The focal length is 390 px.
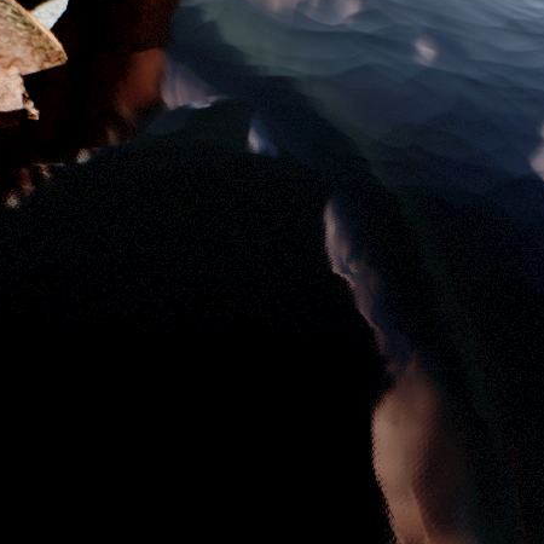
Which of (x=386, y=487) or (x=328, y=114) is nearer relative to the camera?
(x=386, y=487)

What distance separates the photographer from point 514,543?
7.16 m

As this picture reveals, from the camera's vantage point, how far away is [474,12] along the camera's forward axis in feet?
74.8

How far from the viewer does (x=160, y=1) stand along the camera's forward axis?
16082 mm

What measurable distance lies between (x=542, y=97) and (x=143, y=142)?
17.8 metres

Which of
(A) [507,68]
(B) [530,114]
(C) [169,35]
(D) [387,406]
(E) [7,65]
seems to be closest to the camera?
(D) [387,406]

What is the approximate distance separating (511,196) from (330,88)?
24.2ft

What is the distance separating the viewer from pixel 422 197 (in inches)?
472

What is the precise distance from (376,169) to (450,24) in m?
14.8

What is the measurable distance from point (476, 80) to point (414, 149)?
7.39 meters

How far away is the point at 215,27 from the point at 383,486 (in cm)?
1707

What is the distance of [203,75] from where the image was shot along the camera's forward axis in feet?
44.0

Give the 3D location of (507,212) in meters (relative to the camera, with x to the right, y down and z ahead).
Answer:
(7.30, -1.91, 12.40)

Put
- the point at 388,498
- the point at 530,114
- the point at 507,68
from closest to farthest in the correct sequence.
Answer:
the point at 388,498 → the point at 530,114 → the point at 507,68

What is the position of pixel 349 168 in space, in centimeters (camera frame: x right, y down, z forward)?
(240, -326, 1209)

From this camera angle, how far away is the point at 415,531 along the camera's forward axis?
690cm

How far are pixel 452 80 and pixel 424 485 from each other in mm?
16467

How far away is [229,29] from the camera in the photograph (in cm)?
1581

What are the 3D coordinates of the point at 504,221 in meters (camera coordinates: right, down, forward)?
(7.04, -1.56, 12.10)

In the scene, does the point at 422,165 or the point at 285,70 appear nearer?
the point at 422,165

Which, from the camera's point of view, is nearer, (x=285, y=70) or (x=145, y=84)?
(x=145, y=84)

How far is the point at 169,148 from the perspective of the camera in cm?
1098

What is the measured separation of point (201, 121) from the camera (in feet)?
39.2
